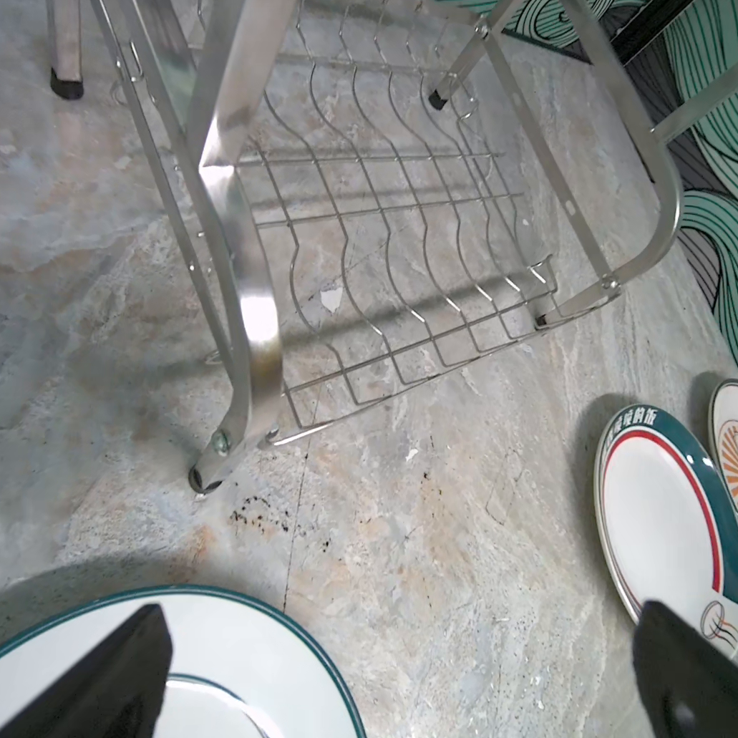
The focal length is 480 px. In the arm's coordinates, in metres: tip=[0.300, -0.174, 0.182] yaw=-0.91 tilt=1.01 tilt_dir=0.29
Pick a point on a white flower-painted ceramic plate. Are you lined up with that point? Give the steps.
White flower-painted ceramic plate: at (256, 696)
Where the gripper would land, going straight down: (223, 611)
Offset right in the picture ≈ 0.025 m
Offset up in the picture ≈ -0.035 m
Picture right, in the arm's axes = (cos(yaw), sin(yaw)) = (cos(-0.91), sin(-0.91)) = (0.614, -0.790)
Picture up, in the arm's axes = (-sin(yaw), cos(yaw)) = (0.790, 0.614)
Move = offset right × picture right + offset up × picture up = 0.025 × (0.614, -0.790) + (-0.035) × (0.790, 0.614) = (-0.012, -0.041) m
Target = tip + move = (0.300, -0.174) + (-0.012, -0.041) = (0.288, -0.215) m
Length of the move = √((-0.012)² + (-0.041)²) = 0.043 m
Lined up (within 0.02 m)? 0.043 ≥ 0.02, so no
